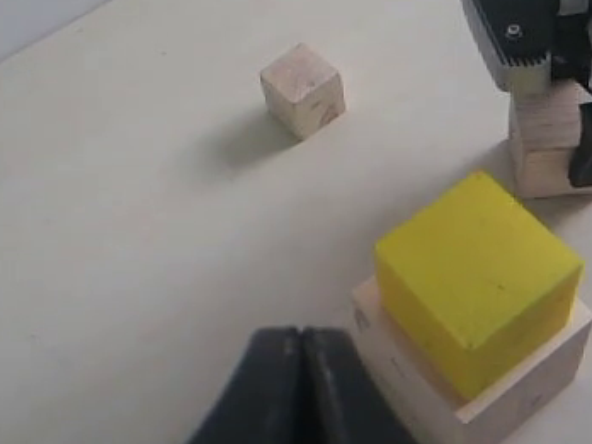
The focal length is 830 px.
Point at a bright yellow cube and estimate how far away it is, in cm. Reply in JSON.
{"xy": [478, 281], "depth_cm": 32.9}
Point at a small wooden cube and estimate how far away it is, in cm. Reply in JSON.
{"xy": [300, 85], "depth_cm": 53.4}
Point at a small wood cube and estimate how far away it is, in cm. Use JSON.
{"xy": [546, 121], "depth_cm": 45.8}
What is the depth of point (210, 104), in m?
0.591
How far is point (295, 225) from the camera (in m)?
0.523
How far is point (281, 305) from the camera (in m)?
0.493
